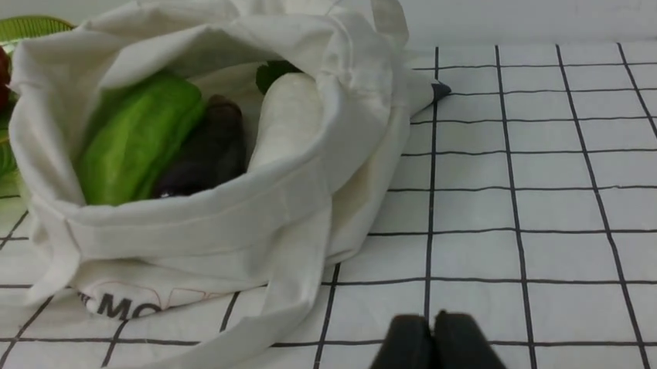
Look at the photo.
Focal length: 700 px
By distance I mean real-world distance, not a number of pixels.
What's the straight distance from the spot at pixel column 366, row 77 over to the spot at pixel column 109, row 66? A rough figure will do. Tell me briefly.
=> Straight line: 0.15 metres.
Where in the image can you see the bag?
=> column 209, row 235
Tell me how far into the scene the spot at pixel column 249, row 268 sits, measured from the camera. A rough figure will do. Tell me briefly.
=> I'd estimate 0.35 metres.
